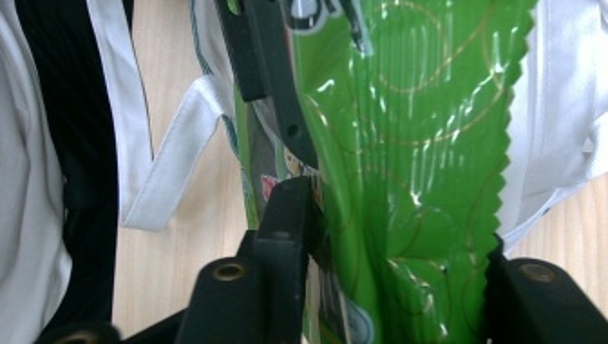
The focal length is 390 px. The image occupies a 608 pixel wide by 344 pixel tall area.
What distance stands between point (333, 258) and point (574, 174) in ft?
0.529

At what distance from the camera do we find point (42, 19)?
1.125 ft

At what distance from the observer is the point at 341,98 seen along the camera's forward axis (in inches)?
2.61

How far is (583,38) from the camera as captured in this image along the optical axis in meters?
0.209

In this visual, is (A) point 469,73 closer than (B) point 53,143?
Yes

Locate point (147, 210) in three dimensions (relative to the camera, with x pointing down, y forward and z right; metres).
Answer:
(0.024, 0.247, -0.096)

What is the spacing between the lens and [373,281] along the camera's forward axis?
72 mm

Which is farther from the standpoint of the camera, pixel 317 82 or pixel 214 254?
pixel 214 254

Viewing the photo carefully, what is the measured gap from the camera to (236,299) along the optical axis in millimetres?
63

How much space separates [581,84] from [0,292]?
0.412 metres

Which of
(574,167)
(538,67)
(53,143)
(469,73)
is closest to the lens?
(469,73)

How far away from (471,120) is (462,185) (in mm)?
11

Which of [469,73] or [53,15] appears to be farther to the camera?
[53,15]

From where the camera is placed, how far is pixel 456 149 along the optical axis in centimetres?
6.4

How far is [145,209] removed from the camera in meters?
0.246

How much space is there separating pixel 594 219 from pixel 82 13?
44.8cm

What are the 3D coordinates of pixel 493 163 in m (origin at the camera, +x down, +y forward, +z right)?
(-0.001, 0.065, 0.032)

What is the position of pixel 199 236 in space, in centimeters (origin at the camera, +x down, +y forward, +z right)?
(4.8, 29.6, -7.7)

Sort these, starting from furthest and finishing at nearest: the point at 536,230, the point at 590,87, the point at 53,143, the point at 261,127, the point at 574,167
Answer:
1. the point at 53,143
2. the point at 536,230
3. the point at 590,87
4. the point at 574,167
5. the point at 261,127

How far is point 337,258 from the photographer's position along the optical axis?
2.91 inches

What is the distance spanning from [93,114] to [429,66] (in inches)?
13.94

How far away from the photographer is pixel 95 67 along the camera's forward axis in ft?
1.163
